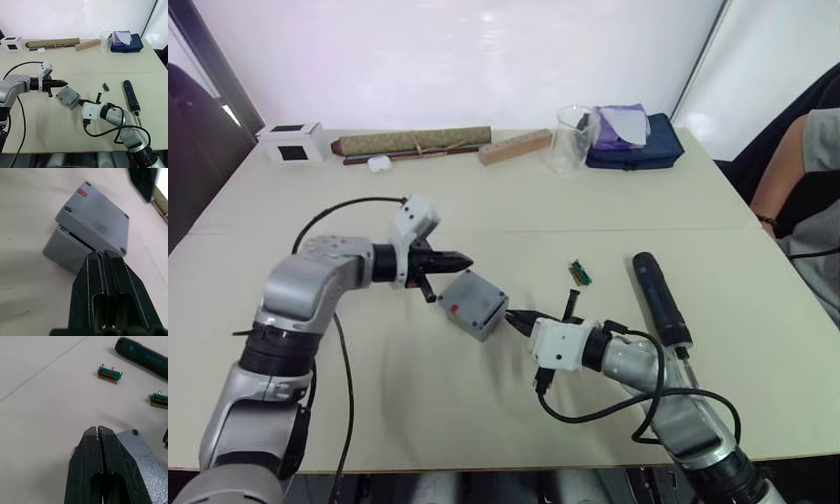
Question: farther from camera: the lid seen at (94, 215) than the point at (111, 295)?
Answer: Yes

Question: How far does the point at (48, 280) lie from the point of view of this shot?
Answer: Roughly 0.114 m

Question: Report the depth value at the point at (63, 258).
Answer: Roughly 0.127 m

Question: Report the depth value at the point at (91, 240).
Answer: Roughly 0.119 m

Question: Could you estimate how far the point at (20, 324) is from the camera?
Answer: Roughly 0.086 m

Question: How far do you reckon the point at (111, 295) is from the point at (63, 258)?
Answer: Roughly 0.074 m

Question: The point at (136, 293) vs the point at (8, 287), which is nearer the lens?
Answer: The point at (136, 293)

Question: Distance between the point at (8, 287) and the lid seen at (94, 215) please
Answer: Roughly 0.091 m

